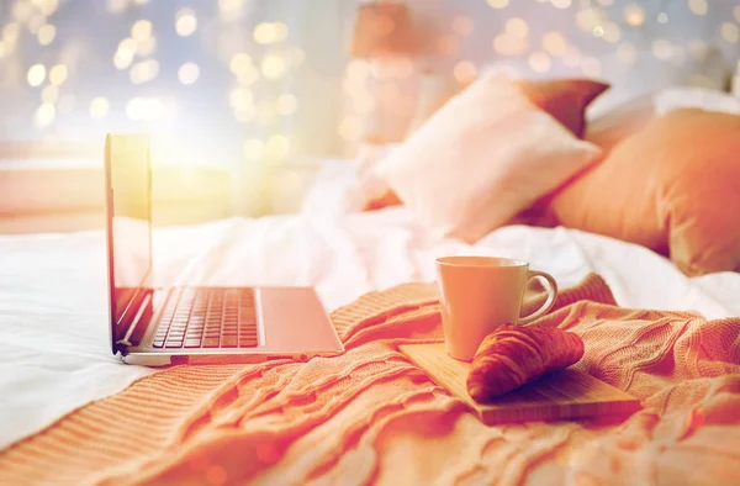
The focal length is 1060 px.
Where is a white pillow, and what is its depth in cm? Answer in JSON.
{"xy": [481, 160], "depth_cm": 200.7}
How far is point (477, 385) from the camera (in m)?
0.96
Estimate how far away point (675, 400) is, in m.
0.98
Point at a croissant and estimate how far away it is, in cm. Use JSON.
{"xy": [519, 358], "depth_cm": 97.6}
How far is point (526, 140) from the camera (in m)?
2.01
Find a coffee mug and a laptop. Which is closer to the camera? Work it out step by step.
Coffee mug: at (484, 299), depth: about 108.1 cm
Laptop: at (191, 307), depth: about 131.0 cm
Compare the depths: 108.1 < 131.0
Answer: coffee mug
